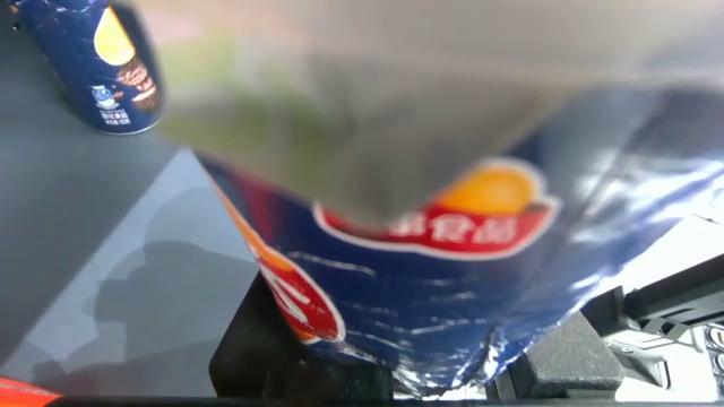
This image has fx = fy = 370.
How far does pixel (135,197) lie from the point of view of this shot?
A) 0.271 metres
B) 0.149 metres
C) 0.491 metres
A
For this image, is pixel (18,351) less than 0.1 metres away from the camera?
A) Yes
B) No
B
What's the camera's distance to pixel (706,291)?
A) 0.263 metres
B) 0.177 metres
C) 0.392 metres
C
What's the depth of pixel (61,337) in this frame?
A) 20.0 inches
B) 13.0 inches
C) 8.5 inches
C
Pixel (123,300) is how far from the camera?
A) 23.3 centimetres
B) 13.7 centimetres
A
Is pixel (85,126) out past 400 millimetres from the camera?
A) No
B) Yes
A
